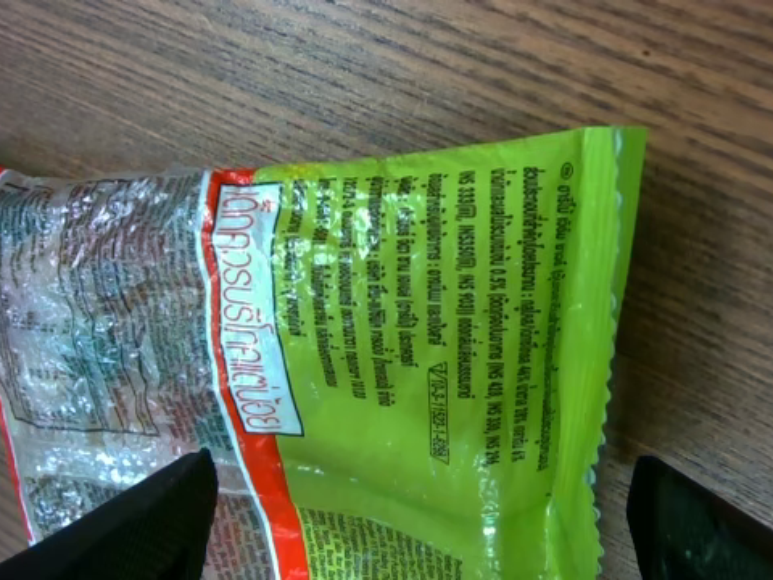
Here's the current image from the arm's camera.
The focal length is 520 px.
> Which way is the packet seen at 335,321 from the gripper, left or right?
left
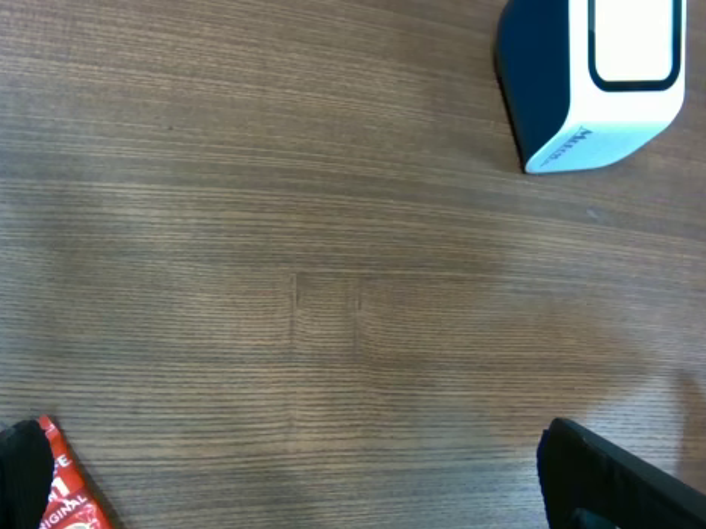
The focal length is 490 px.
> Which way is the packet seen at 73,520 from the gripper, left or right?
left
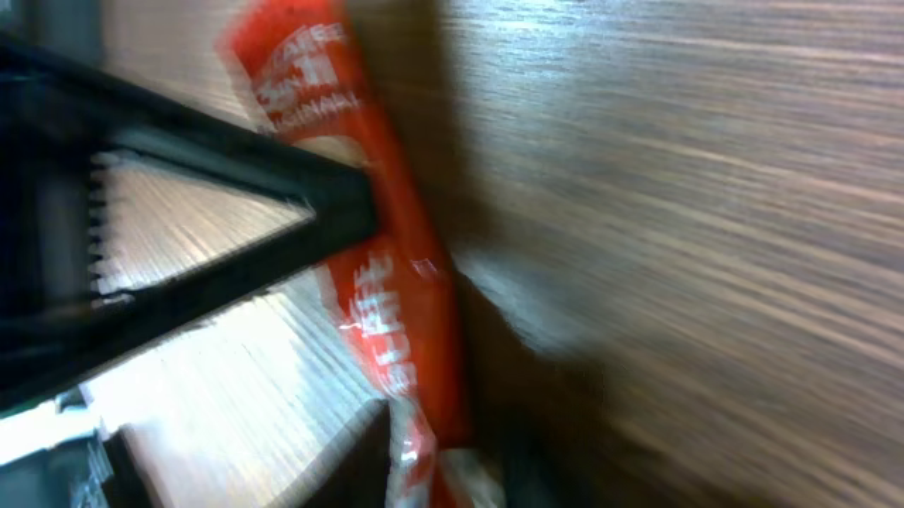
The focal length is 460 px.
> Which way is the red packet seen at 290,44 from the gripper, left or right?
left
